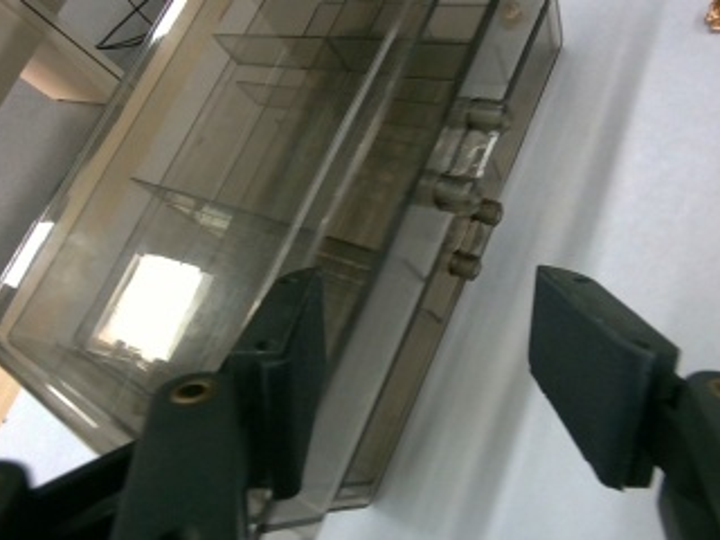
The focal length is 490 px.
the spot at x=43, y=475 minus the spot at x=309, y=361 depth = 206 mm
the spot at x=30, y=41 range from camera = 1426 mm
the spot at x=10, y=57 camera depth = 1386 mm
Distance (the spot at x=637, y=435, the spot at x=102, y=424) = 133 mm
the spot at x=30, y=41 → the spot at x=10, y=57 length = 79 mm
the spot at x=545, y=511 depth (from camera) = 173 mm
nearer the camera, the spot at x=637, y=435 or the spot at x=102, y=424 = The spot at x=637, y=435
distance the spot at x=545, y=511 to the spot at x=43, y=475 = 280 mm
